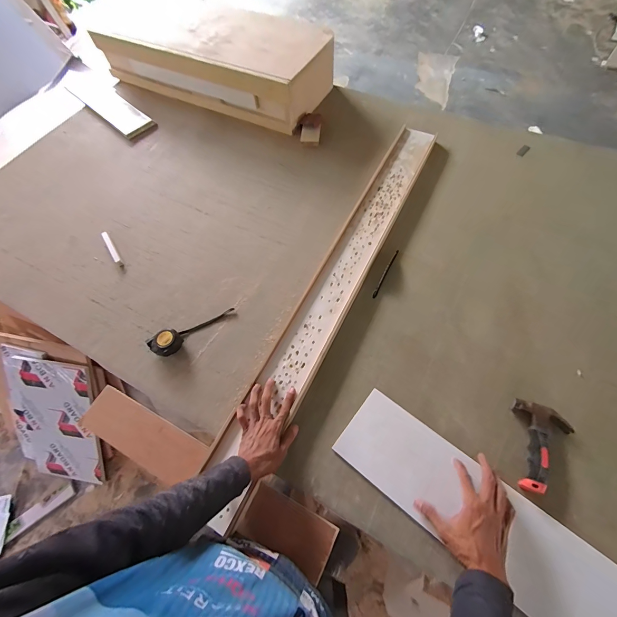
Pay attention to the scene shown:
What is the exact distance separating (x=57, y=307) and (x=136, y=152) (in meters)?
0.567

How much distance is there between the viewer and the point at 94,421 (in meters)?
0.656

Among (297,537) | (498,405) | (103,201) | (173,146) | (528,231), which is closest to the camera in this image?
(297,537)

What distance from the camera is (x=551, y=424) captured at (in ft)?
1.952

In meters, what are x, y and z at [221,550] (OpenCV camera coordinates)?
(-0.120, 0.333, 0.436)

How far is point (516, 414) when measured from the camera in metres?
0.621

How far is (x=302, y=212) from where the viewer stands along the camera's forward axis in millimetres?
908

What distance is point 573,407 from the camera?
2.061 feet

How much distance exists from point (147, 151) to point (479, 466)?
48.94 inches

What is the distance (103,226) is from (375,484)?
955mm

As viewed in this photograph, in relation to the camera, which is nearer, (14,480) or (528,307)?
(528,307)

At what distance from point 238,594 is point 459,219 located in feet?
2.832

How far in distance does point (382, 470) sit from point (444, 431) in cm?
14.1

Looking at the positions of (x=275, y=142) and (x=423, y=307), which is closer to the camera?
(x=423, y=307)

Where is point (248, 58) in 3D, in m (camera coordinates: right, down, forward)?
(-0.185, -0.766, 0.968)

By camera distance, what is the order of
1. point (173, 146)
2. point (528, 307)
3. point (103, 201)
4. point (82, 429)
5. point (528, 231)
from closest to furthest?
1. point (528, 307)
2. point (528, 231)
3. point (103, 201)
4. point (173, 146)
5. point (82, 429)

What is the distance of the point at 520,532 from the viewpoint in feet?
1.925

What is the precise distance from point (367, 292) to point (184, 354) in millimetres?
450

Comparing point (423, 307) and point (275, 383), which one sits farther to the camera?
point (423, 307)

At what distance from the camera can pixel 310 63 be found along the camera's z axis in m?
0.950

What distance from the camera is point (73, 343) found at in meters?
0.751

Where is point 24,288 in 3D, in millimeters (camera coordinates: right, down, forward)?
(-722, -50, 804)

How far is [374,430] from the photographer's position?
2.059 ft
